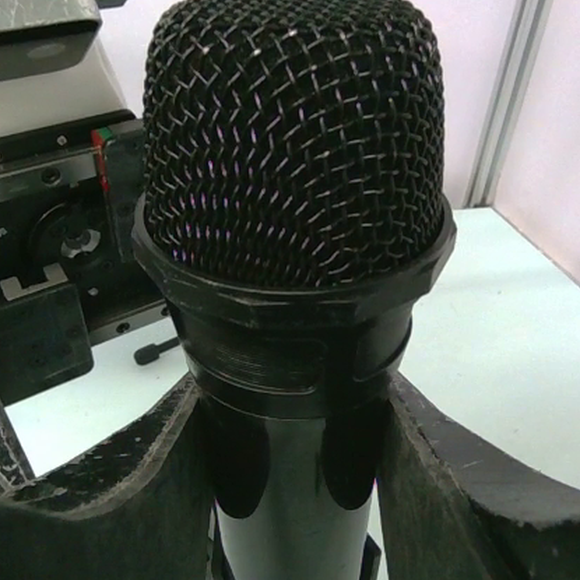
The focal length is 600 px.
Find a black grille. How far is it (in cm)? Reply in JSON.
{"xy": [294, 88], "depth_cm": 7.3}
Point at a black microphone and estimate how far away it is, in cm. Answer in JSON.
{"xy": [294, 232], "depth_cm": 8.0}
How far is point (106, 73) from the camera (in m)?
0.18
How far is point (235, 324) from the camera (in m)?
0.09
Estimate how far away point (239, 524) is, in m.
0.13
